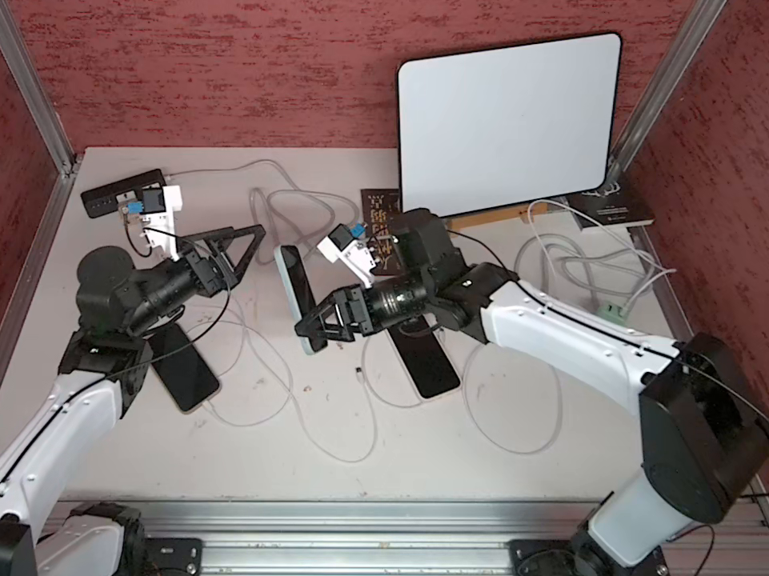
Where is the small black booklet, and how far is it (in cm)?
(618, 204), 115.1 cm
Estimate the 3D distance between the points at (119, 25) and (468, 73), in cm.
61.2
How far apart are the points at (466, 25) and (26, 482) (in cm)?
92.6
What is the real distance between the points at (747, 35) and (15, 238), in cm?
130.1
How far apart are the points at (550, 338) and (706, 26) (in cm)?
77.1
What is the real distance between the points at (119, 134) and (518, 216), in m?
0.827
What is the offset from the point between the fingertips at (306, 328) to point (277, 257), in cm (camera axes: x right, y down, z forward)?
-3.7, -9.7, -1.8
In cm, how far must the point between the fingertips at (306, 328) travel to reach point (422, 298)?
16.7
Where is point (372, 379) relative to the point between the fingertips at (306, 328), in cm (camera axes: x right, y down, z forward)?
10.4, 11.2, 15.2
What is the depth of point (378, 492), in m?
0.819
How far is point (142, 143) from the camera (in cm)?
124.7
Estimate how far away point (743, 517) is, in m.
0.828
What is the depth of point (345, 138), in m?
1.236
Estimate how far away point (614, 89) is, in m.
1.046
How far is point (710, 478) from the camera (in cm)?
44.6
